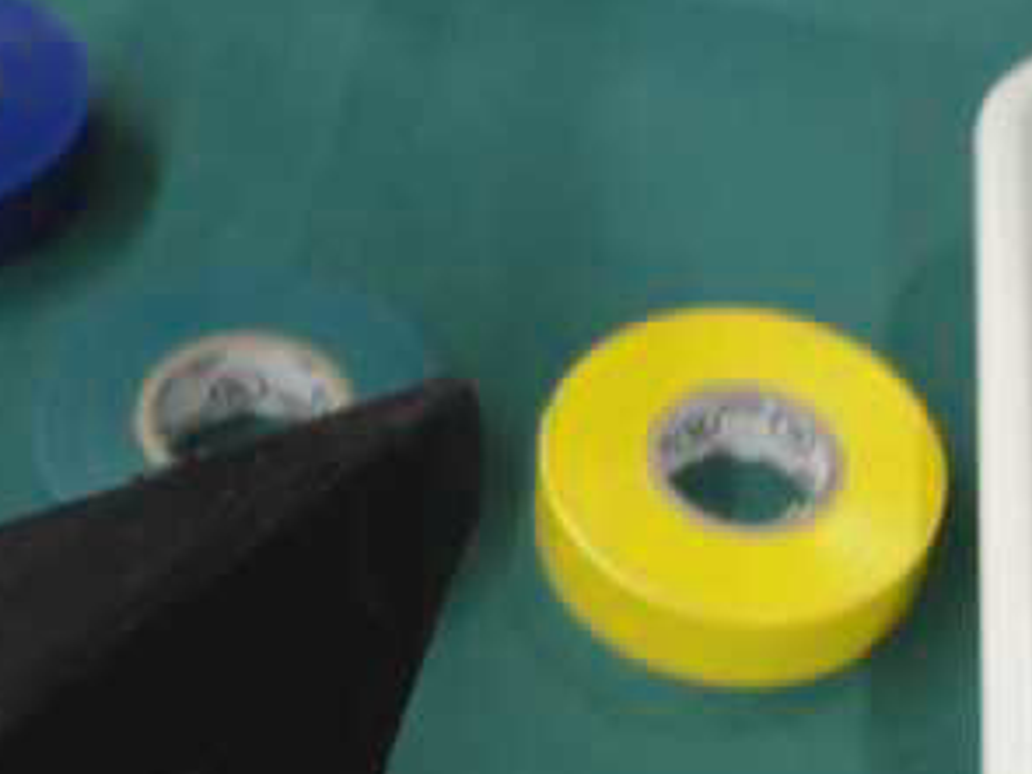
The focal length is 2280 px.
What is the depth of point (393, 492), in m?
0.138
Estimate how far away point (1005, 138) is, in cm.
44.8
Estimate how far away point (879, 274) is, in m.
0.477
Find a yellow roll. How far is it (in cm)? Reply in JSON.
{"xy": [711, 600], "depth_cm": 38.7}
